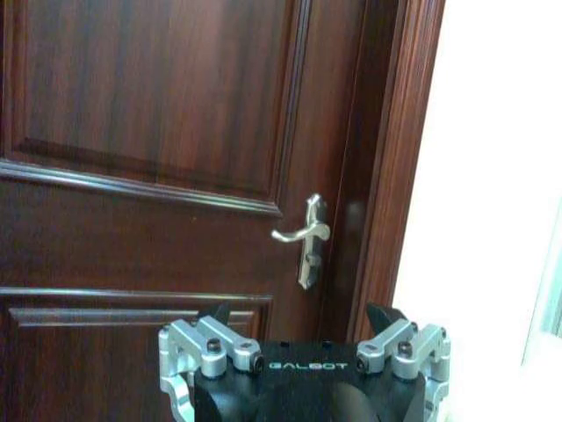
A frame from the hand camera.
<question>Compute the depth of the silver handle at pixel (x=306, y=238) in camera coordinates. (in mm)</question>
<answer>Depth: 525 millimeters.</answer>
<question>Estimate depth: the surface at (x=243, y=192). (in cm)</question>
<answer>Depth: 48.7 centimeters.</answer>
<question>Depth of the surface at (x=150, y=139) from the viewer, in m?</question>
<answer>The surface at (x=150, y=139) sits about 0.427 meters away.</answer>
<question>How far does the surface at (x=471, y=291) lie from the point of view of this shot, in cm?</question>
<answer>Somewhere near 59.7 centimeters.</answer>
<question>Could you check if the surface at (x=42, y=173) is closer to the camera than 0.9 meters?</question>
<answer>Yes.</answer>
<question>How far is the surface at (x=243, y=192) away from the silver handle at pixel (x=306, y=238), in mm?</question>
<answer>About 130 millimeters, straight-line.</answer>
